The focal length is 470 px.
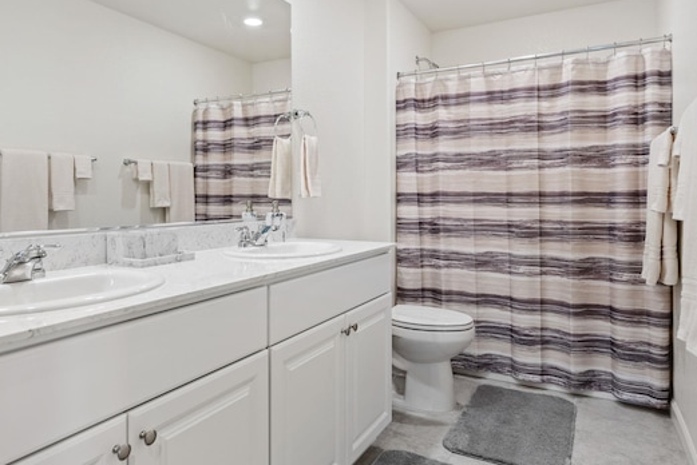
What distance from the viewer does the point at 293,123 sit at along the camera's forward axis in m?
2.30

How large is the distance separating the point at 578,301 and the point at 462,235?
706mm

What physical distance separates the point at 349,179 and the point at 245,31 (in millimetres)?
1034

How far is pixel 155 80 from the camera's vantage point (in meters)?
1.64

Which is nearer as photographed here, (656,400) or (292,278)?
(292,278)

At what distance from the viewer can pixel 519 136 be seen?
267 centimetres

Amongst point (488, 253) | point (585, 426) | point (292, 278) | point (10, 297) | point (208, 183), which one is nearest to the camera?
point (10, 297)

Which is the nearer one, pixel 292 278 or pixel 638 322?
pixel 292 278

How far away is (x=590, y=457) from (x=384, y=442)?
850mm

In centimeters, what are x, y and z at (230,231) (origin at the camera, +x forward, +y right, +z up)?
(203, -51, 0)

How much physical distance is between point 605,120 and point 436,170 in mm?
913

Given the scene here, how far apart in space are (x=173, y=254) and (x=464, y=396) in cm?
181

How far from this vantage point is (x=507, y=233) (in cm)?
273

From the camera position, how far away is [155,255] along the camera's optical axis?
1.49 m

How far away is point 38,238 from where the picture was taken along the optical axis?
4.25 feet

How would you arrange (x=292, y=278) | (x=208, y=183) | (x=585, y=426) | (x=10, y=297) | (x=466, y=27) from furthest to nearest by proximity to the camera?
(x=466, y=27) → (x=585, y=426) → (x=208, y=183) → (x=292, y=278) → (x=10, y=297)

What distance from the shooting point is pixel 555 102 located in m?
2.59

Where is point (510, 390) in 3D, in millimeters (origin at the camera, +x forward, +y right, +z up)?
(2677, 895, -877)

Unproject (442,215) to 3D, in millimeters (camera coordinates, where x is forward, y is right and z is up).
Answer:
(2854, 562, 103)

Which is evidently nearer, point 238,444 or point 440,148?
point 238,444

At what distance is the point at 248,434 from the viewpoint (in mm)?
1245

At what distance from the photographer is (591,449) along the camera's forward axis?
2086mm

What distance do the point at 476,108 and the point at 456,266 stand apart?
0.94 m
